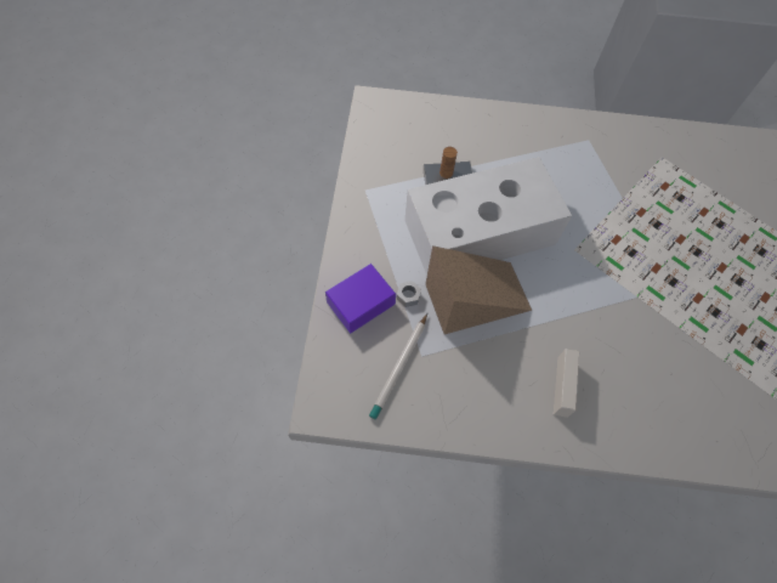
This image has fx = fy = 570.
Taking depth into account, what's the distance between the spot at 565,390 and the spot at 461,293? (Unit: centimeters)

15.1

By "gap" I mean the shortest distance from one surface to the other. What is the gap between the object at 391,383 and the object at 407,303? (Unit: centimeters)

1.7

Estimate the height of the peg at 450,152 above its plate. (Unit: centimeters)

4.1

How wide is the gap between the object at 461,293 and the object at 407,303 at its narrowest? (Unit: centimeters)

1.0

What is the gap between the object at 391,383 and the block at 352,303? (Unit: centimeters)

3.6

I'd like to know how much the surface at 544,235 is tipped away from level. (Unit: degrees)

90

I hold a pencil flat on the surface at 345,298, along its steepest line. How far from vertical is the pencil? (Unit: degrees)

90

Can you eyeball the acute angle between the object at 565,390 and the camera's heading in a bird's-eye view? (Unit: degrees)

9

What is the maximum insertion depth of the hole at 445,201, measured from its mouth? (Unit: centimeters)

0.9

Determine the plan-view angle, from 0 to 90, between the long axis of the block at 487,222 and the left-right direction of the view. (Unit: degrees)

18

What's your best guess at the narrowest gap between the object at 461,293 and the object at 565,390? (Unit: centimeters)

6.3

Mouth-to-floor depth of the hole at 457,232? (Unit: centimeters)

1.6

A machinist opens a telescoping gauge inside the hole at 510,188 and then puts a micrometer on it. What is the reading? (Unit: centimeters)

2.6

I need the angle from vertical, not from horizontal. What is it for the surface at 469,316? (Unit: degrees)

0

